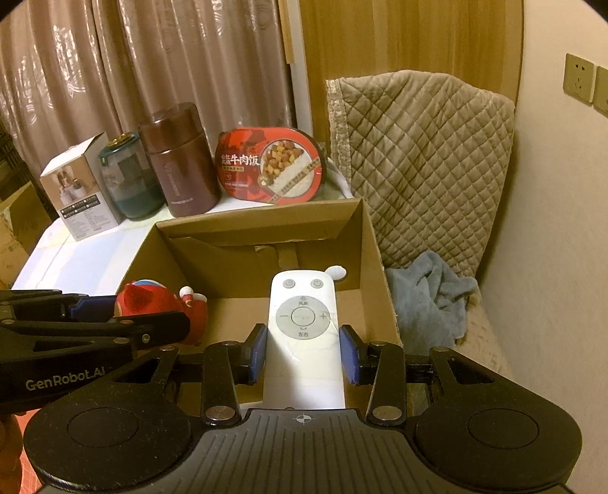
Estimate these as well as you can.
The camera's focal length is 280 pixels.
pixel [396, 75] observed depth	407 millimetres
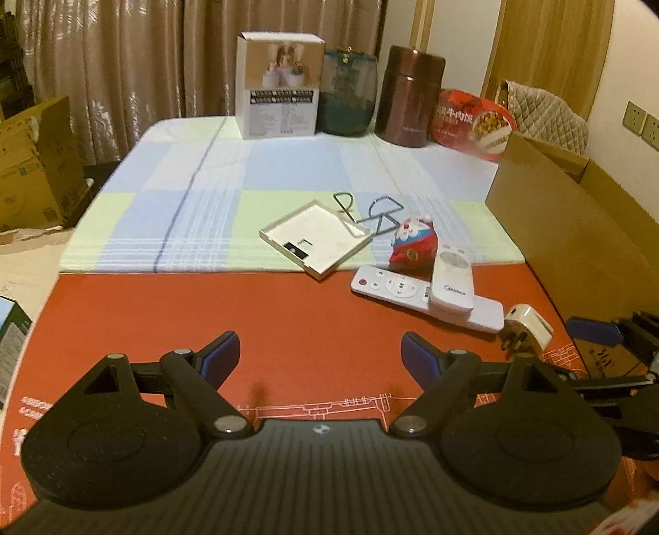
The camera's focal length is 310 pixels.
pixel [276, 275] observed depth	286 millimetres
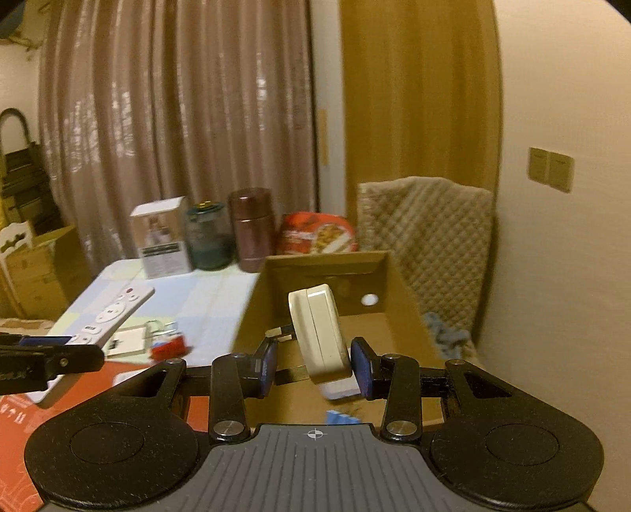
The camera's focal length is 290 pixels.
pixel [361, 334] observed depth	499 millimetres
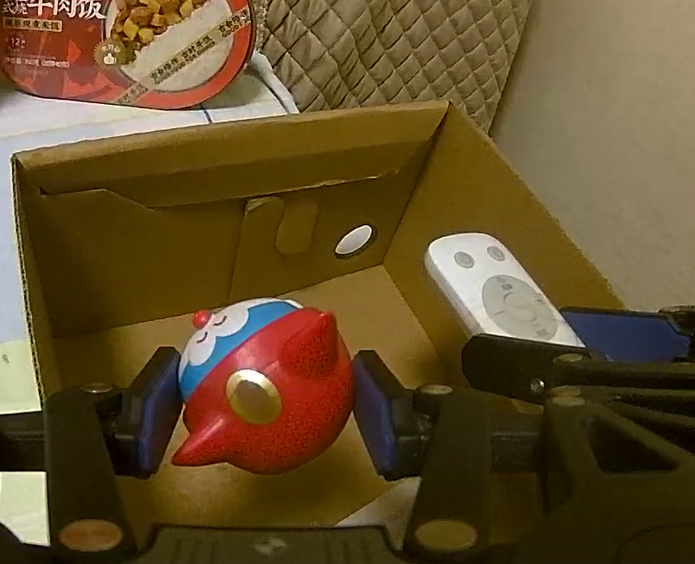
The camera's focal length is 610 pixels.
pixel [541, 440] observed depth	97 millimetres
